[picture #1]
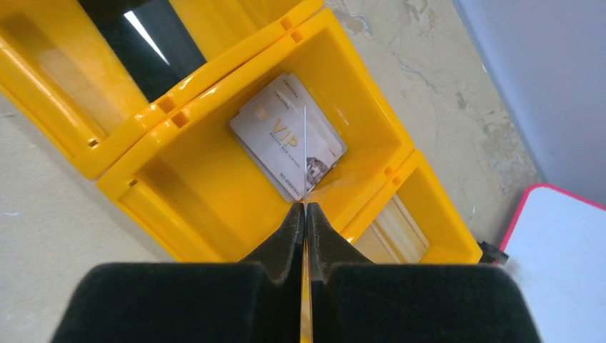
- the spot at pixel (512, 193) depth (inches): 16.6
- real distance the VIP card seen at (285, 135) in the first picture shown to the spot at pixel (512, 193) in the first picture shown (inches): 13.6
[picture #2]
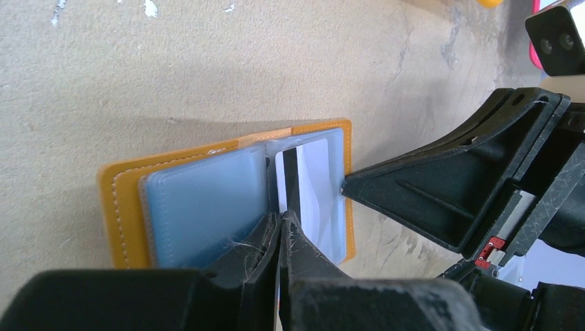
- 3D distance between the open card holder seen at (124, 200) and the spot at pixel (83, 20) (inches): 2.7
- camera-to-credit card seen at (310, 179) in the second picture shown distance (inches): 6.7
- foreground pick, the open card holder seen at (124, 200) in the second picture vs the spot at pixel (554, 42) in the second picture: open card holder seen at (124, 200) in the second picture
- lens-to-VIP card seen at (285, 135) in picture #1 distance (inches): 10.2
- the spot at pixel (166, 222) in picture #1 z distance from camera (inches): 7.4
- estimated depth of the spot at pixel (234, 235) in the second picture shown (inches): 5.4
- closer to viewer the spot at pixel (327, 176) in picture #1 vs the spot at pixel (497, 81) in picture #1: spot at pixel (327, 176) in picture #1
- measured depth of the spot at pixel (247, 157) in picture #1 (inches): 10.0
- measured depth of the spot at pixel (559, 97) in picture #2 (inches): 5.9
